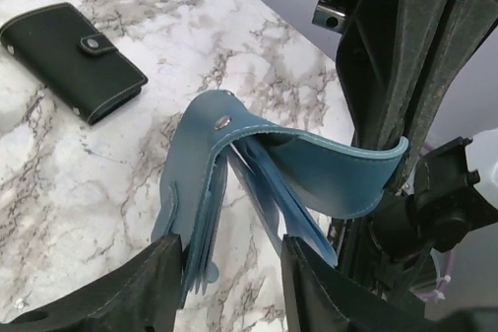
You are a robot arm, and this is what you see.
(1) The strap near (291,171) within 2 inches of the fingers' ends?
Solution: yes
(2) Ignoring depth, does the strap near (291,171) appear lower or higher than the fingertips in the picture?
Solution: higher
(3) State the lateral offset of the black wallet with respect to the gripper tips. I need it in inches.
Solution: left 6.3
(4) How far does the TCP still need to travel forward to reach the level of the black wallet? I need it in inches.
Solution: 9.2
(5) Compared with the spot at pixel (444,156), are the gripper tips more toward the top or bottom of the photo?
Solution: bottom
